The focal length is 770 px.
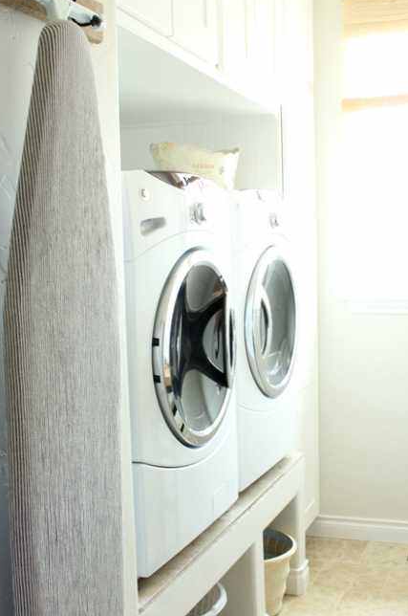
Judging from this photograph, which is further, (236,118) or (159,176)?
(236,118)

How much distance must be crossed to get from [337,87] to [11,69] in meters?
2.36

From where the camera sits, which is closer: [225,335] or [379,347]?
[225,335]

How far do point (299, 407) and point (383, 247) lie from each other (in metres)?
0.80

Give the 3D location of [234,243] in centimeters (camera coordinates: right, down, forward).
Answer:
(9, -19, 232)

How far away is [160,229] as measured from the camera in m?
1.74

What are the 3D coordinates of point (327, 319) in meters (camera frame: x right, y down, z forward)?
(0.55, 0.05, 3.44)

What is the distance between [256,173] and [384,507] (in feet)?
5.22

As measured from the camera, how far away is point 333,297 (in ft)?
11.2

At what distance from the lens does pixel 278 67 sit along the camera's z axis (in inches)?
111

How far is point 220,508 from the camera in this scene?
207 cm

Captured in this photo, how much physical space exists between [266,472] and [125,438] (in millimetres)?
1087

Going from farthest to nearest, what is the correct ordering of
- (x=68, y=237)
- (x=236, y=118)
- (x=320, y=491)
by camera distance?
(x=320, y=491)
(x=236, y=118)
(x=68, y=237)

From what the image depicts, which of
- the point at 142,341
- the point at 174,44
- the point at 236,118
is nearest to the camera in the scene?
the point at 142,341

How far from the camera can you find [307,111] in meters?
3.23

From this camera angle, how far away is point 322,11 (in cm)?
336

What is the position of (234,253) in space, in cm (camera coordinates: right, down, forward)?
(9, -16, 232)

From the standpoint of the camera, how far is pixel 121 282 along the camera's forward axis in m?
1.58

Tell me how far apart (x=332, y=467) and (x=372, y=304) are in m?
0.76

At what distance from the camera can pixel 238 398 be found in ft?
7.56

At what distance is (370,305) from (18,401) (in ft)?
7.96

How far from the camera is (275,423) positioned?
8.43 feet
